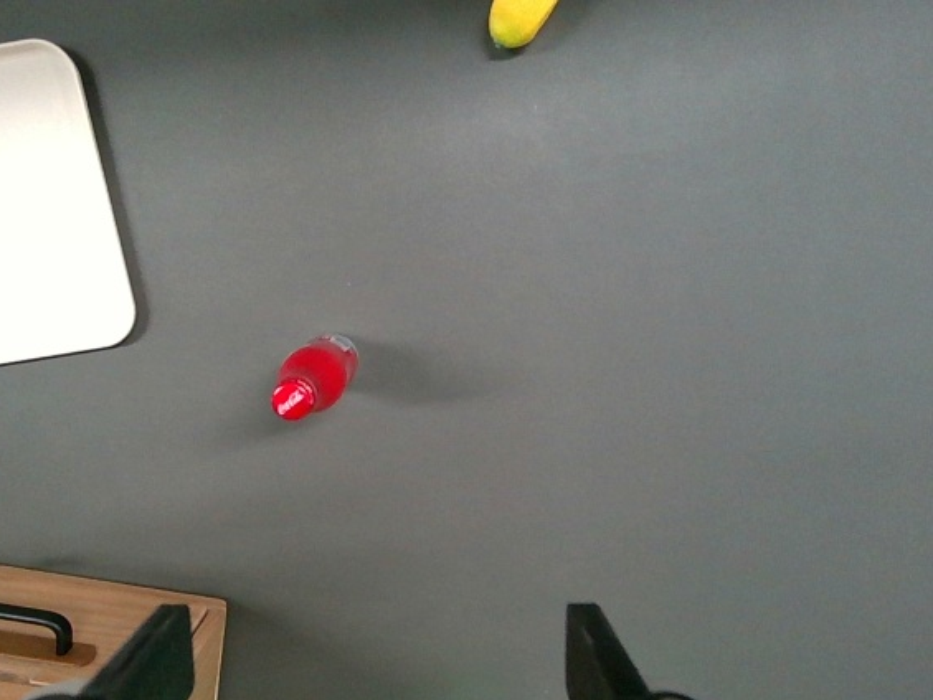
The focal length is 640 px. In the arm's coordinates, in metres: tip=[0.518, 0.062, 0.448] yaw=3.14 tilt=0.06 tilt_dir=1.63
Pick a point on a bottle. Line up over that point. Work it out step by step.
Bottle: at (314, 378)
Where the gripper would land: (401, 364)
Offset right in the picture ≈ -0.060 m
Offset up in the picture ≈ 0.010 m (as if seen from straight overhead; perspective puts the point's pixel below the landing spot)
Picture right, in the arm's axes = (cos(yaw), sin(yaw)) = (cos(3.14), sin(3.14)) = (-1.000, 0.002)
Picture up, in the arm's axes = (-sin(yaw), cos(yaw)) = (-0.002, -1.000)
Move = offset right × picture right + offset up × picture up = -0.060 × (-1.000, 0.002) + 0.010 × (-0.002, -1.000) = (0.060, -0.010) m
Target = tip + move = (0.518, 0.062) + (0.060, -0.010) = (0.578, 0.052) m
Length of the move = √(0.060² + (-0.010)²) = 0.061 m
Lined up before moving (within 0.02 m)? 0.061 ≥ 0.02, so no
